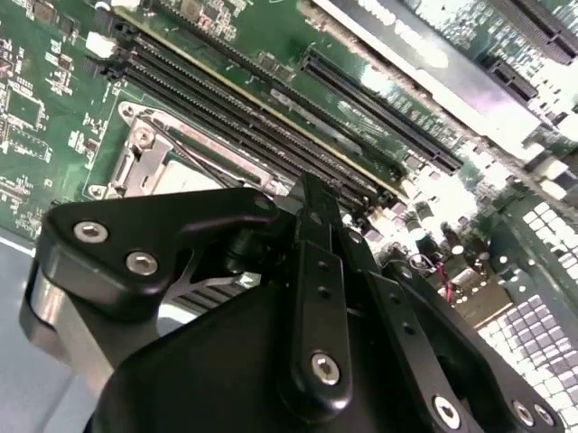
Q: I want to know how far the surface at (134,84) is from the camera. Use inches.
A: Estimated at 6.3 in.
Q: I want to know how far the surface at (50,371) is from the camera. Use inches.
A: Around 7.3 in.
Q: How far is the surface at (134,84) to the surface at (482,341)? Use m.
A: I'd say 0.168 m.
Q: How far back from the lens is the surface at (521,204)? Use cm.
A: The camera is 18.2 cm from the surface at (521,204).
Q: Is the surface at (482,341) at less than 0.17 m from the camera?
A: yep
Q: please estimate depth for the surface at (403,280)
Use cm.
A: That's 11.4 cm.
